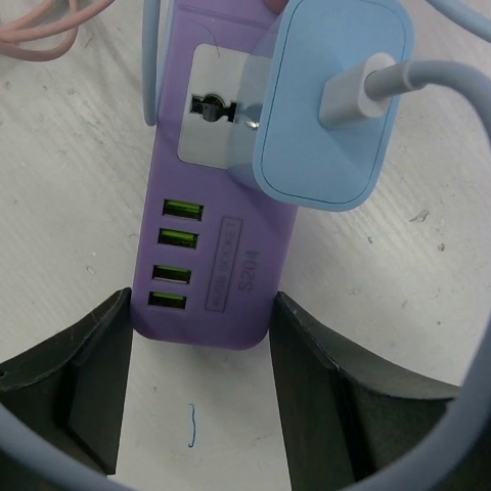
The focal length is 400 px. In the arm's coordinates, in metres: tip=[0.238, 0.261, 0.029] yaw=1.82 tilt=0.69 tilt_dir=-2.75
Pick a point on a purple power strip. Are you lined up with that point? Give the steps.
Purple power strip: pixel (234, 263)
Spot straight below the gripper: (201, 300)
Gap right in the picture: about 0.013 m
Gap up in the picture: about 0.017 m
Picture right, in the arm's axes = (cos(yaw), sin(yaw)) = (cos(1.82), sin(1.82)) = (-0.247, 0.969)
Picture up, in the arm's axes = (-sin(yaw), cos(yaw)) = (-0.969, -0.247)
Move = gap right * picture right + gap up * picture up = 0.013 * (-0.247, 0.969) + 0.017 * (-0.969, -0.247) = (-0.020, 0.008) m
New position = tip + move = (0.238, 0.261) + (-0.020, 0.008) = (0.218, 0.269) m
Distance to move = sqrt((-0.020)^2 + 0.008^2) = 0.022 m
Lined up (within 0.02 m)? 0.022 >= 0.02, so no
